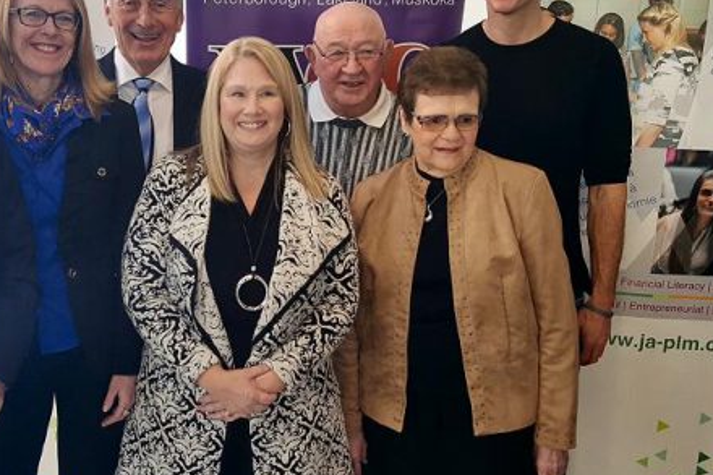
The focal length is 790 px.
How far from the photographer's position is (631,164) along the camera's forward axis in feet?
8.26

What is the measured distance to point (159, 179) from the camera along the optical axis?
1803mm

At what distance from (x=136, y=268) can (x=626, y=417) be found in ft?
5.86

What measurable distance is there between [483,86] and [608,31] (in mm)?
835

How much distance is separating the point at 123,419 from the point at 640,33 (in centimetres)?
188

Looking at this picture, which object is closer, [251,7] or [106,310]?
[106,310]

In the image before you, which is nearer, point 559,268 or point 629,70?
point 559,268

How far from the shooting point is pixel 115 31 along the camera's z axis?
2.22m

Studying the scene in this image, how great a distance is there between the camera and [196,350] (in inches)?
68.1

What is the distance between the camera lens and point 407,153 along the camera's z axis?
86.7 inches

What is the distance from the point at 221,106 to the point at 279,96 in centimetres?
14

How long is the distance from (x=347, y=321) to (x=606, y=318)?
93cm

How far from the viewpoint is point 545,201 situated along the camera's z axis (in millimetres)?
1840

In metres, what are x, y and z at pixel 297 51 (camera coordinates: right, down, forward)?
(-0.19, -0.61, 2.57)

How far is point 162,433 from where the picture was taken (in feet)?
5.98

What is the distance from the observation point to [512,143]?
7.14 ft

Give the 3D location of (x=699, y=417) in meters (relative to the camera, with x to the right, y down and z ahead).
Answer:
(1.13, 0.60, 2.73)

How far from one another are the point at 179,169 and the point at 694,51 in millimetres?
1610

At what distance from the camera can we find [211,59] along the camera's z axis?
101 inches

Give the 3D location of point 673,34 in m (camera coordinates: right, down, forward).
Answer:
(0.94, -0.60, 2.46)
